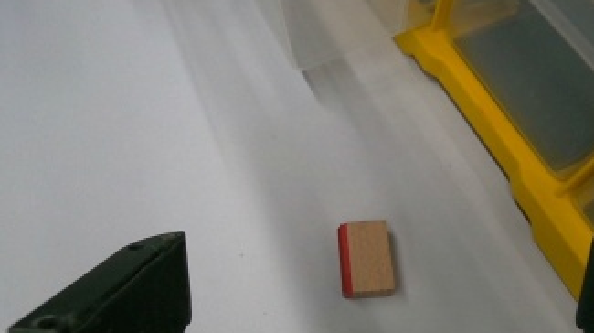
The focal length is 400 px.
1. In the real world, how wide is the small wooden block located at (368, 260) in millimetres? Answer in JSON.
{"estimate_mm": 25}
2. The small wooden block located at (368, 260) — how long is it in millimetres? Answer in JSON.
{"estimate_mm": 36}
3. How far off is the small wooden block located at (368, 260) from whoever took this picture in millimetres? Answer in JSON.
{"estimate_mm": 193}
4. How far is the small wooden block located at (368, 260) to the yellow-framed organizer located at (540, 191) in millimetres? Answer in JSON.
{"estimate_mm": 93}
